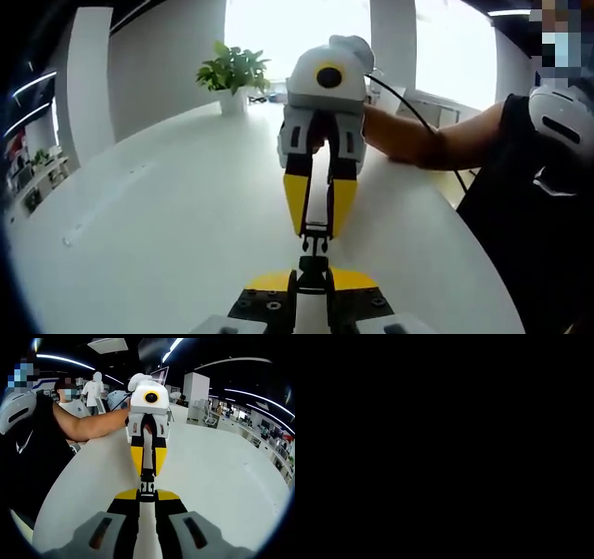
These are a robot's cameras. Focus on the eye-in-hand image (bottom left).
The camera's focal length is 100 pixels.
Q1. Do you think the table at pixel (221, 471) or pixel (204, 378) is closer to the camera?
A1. The table at pixel (221, 471).

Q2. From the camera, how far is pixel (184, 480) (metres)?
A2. 0.19 m.

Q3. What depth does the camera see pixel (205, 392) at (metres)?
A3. 3.57 m.

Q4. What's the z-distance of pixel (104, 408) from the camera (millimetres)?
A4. 1319 mm.

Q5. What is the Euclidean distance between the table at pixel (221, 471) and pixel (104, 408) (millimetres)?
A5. 1562 mm.

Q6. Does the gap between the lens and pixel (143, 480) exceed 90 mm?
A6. Yes.

